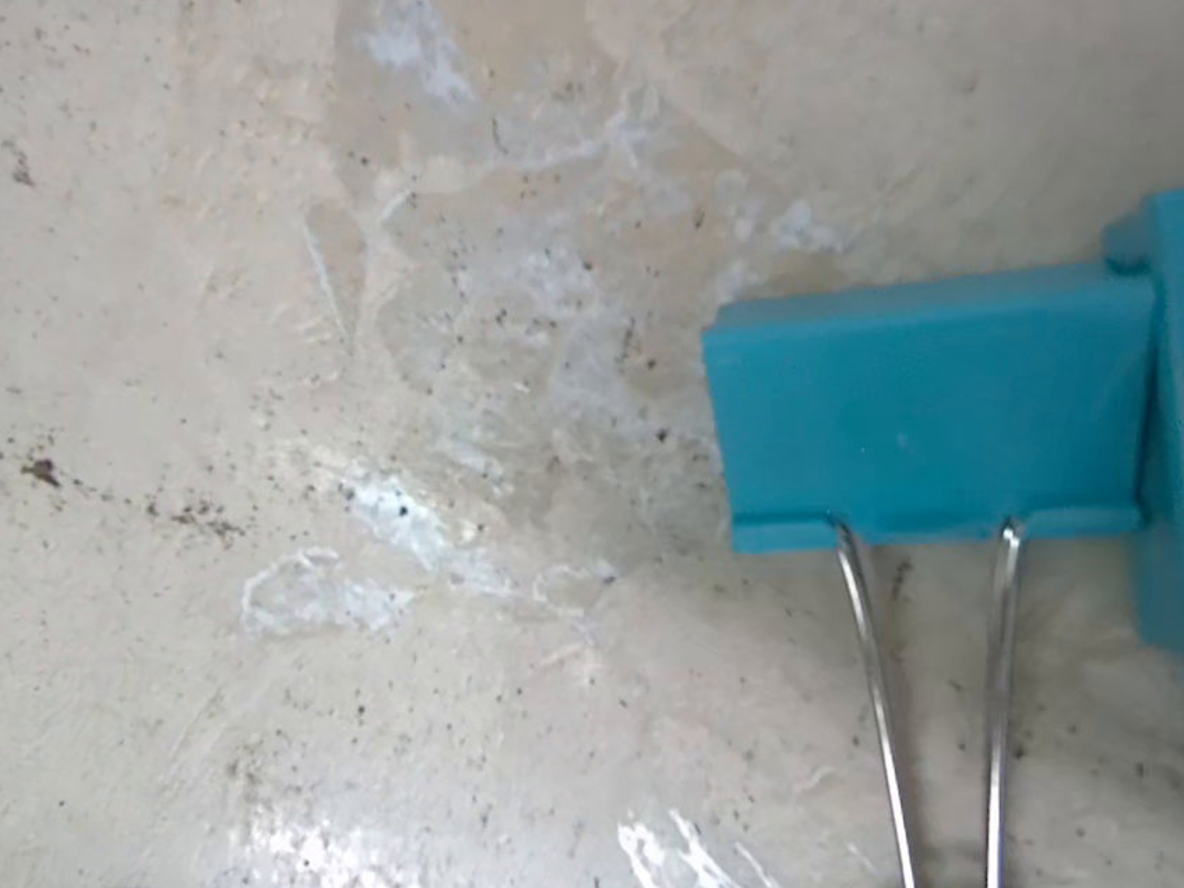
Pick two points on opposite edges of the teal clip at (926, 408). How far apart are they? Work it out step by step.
Real span ≈ 5.0 cm
Endpoints: (715, 420), (1148, 397)
Span in pixels = √((1148 - 715)² + (420 - 397)²) = 434 px
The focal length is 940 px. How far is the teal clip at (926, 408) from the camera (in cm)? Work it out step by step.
Depth = focal length · real span / span in pixels = 940 · 5.0 / 434 = 10.8 cm
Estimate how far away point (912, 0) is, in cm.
13.2
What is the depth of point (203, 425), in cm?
16.6
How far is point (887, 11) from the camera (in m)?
0.13
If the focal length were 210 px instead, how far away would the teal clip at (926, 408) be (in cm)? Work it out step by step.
Depth = focal length · real span / span in pixels = 210 · 5.0 / 434 = 2.4 cm
